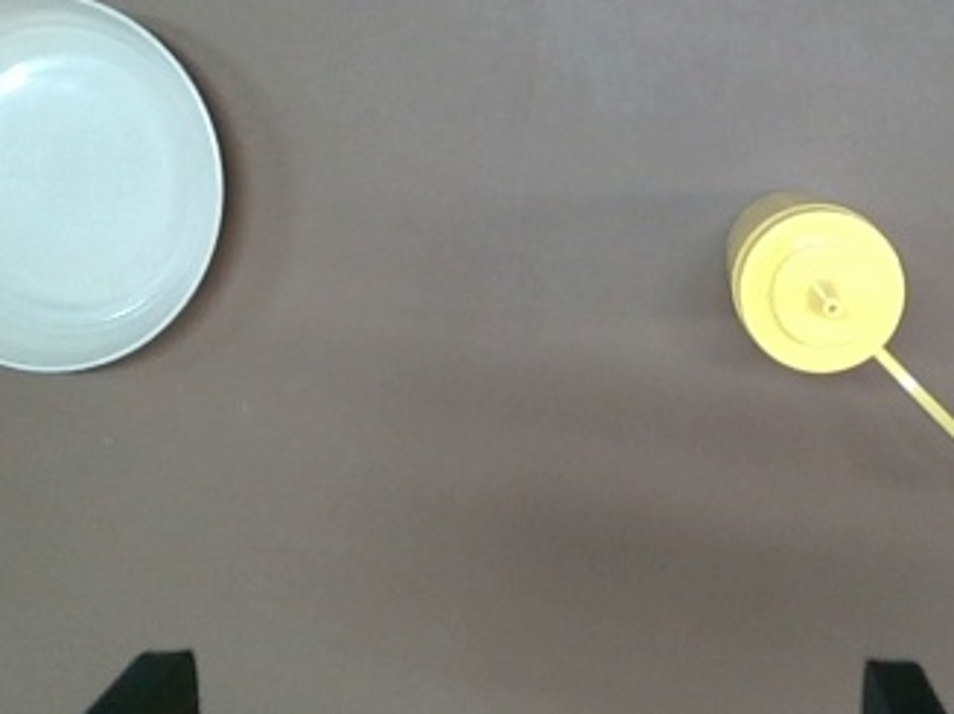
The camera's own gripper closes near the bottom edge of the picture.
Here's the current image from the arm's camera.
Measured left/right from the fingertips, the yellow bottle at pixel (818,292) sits 3.4 inches to the right.
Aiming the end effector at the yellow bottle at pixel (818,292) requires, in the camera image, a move up.
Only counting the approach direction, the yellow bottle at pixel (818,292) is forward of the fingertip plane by 9.7 inches.
